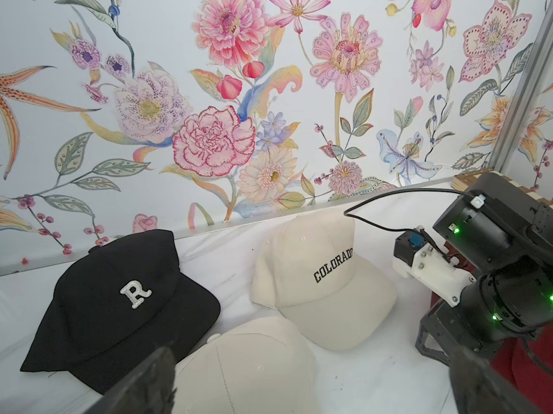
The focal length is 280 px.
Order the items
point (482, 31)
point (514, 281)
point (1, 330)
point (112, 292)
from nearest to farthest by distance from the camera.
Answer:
1. point (514, 281)
2. point (112, 292)
3. point (1, 330)
4. point (482, 31)

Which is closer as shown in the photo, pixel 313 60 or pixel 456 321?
pixel 456 321

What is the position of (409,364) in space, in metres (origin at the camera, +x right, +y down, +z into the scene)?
(0.175, 0.194, 0.348)

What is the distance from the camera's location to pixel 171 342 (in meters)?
0.387

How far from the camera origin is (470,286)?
0.267 meters

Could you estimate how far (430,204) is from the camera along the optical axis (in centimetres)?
61.1

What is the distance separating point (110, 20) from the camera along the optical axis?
0.442 metres

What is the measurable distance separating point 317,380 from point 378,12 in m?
0.586

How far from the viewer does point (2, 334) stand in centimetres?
45.7

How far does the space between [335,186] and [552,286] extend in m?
0.504

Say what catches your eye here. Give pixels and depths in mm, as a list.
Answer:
- cream cap (247, 394): 253 mm

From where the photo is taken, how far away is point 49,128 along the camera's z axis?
497 millimetres

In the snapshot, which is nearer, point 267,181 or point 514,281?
point 514,281

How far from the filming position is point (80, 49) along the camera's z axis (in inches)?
17.85

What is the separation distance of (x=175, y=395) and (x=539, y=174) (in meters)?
0.882

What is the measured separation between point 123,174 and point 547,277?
2.034 feet

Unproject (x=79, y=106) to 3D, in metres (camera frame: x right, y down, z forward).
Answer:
(-0.306, -0.149, 0.490)

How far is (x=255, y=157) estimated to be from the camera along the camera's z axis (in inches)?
23.61
